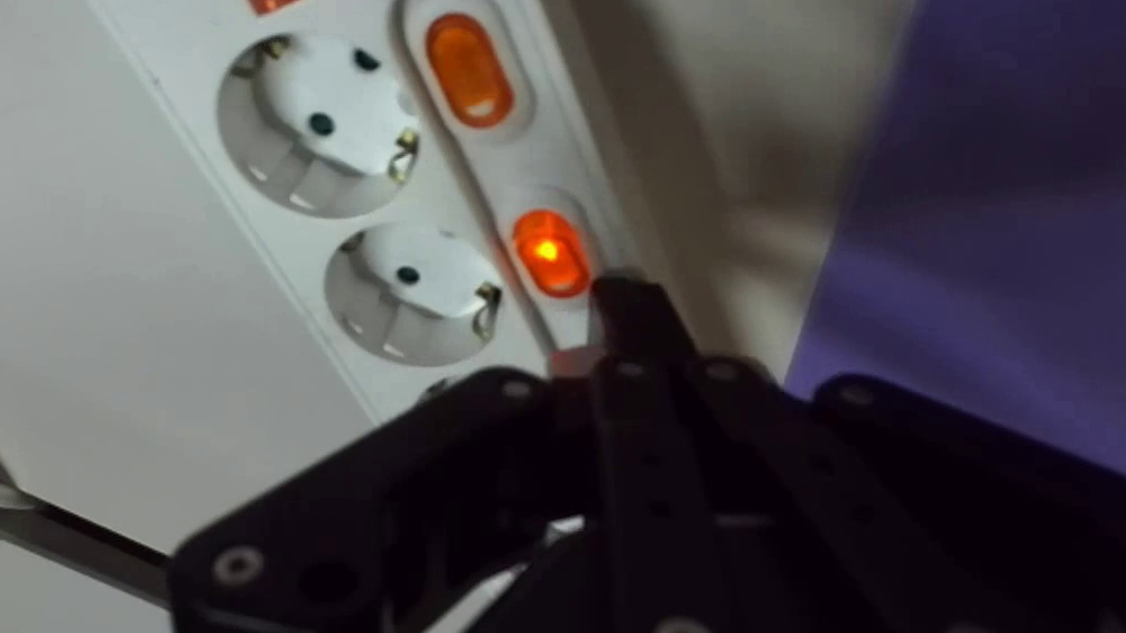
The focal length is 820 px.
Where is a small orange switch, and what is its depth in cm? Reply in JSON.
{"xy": [552, 253], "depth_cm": 16.9}
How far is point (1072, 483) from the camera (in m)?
0.101
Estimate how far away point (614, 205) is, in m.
0.162
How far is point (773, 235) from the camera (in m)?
0.200
